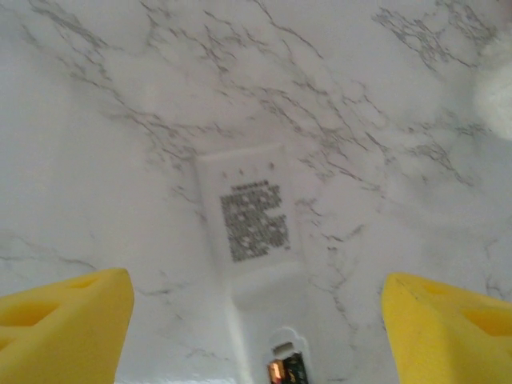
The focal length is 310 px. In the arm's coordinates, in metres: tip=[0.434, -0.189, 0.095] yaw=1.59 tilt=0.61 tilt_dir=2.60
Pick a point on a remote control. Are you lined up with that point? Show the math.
Remote control: at (252, 224)
Going straight down, the gripper lands at: (210, 245)
Offset right in the picture ~ 0.019 m
Offset up in the picture ~ 0.012 m
Picture right, in the arm's axes = (cos(yaw), sin(yaw)) = (cos(1.59), sin(1.59)) = (-0.019, 1.000)
Picture up, in the arm's axes = (-sin(yaw), cos(yaw)) = (-1.000, -0.019)
Move = offset right * picture right + offset up * picture up = 0.019 * (-0.019, 1.000) + 0.012 * (-1.000, -0.019) = (-0.012, 0.019) m
New position = tip + move = (0.434, -0.189) + (-0.012, 0.019) = (0.422, -0.170) m
Length of the move = sqrt((-0.012)**2 + 0.019**2) = 0.022 m
Lined up (within 0.02 m)? 0.022 >= 0.02, so no
